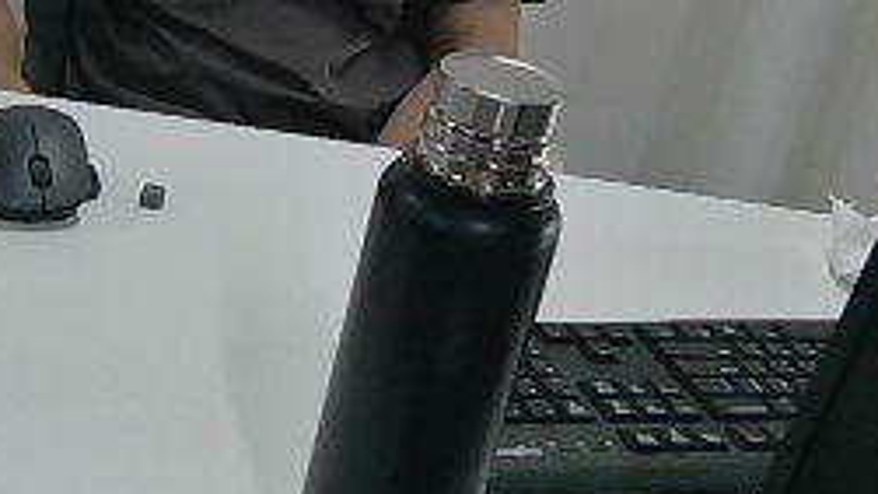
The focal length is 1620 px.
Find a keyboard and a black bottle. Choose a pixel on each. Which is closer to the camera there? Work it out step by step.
Keyboard: pixel (624, 411), depth: about 80.5 cm
Black bottle: pixel (463, 236), depth: about 57.6 cm
Compare the depths: 57.6 < 80.5
Closer: black bottle
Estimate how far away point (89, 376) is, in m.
0.76
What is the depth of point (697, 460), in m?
0.78
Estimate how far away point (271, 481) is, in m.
0.71
